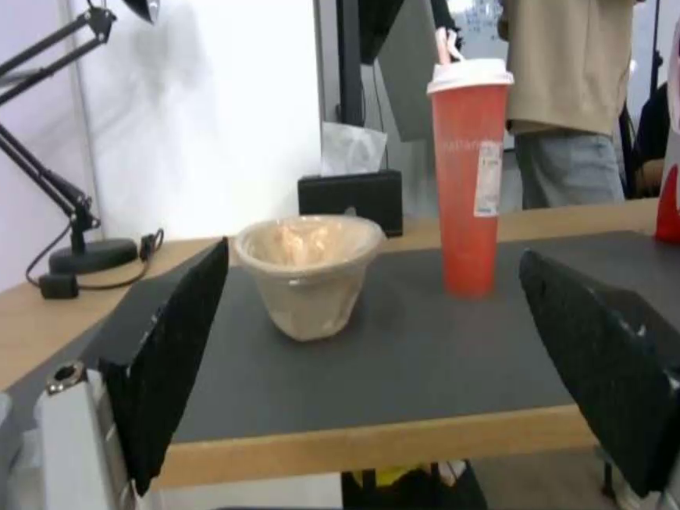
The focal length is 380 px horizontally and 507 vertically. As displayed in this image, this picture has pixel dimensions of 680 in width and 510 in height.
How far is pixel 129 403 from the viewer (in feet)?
0.268

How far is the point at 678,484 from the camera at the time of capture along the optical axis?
73mm

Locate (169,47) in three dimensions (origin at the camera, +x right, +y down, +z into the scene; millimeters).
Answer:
(-376, -344, 849)

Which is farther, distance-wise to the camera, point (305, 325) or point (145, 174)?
point (145, 174)

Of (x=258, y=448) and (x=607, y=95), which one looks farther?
(x=607, y=95)

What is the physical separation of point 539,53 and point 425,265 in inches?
36.50

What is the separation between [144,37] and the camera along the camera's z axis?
84.6 cm

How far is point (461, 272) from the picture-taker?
43.0cm

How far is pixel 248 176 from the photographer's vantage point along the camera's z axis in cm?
89.1

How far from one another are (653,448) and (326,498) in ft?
3.581

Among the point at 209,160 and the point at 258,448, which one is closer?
the point at 258,448

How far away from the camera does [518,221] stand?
774mm

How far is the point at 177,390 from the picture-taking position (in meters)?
0.103

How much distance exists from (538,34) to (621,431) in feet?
4.374

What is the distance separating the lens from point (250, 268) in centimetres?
33.2

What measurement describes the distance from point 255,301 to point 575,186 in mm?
1136

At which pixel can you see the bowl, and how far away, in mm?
(309, 273), 314 mm

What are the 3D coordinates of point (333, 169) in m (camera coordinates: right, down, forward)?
(-0.012, -0.129, 0.776)
